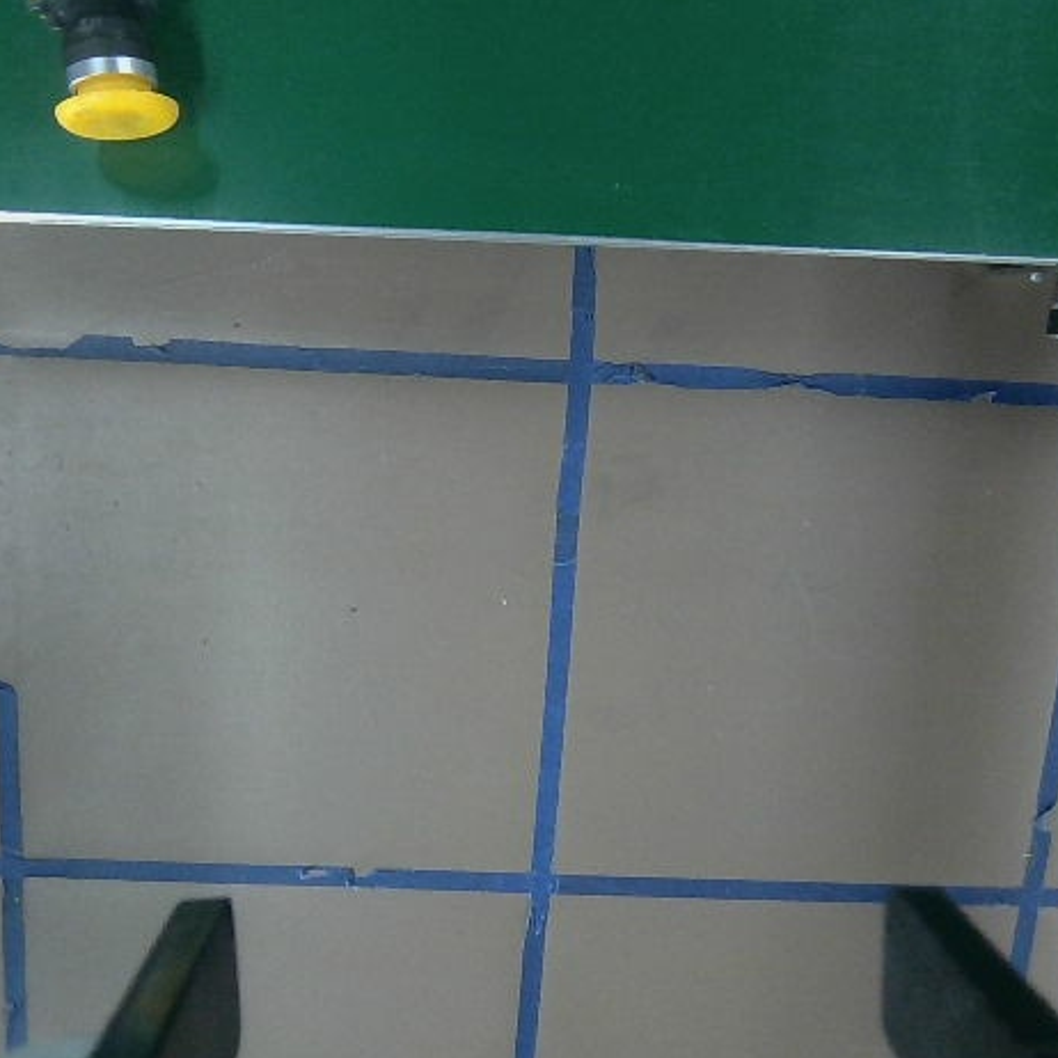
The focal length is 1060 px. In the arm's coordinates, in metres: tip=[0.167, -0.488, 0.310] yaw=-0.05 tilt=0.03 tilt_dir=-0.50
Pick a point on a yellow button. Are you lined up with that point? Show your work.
Yellow button: pixel (111, 106)
Where the gripper would land: (481, 573)
Gap right in the picture ≈ -0.120 m
Gap up in the picture ≈ 0.173 m
Picture right, in the arm's axes = (cos(yaw), sin(yaw)) = (cos(-0.05), sin(-0.05)) = (0.999, -0.050)
Picture up, in the arm's axes = (-sin(yaw), cos(yaw)) = (0.050, 0.999)
Move = gap right × picture right + gap up × picture up = -0.120 × (0.999, -0.050) + 0.173 × (0.050, 0.999) = (-0.111, 0.179) m
Target = tip + move = (0.167, -0.488) + (-0.111, 0.179) = (0.056, -0.309) m
Distance to move = √((-0.111)² + 0.179²) = 0.211 m
Lined up (within 0.02 m)? 0.211 ≥ 0.02, so no
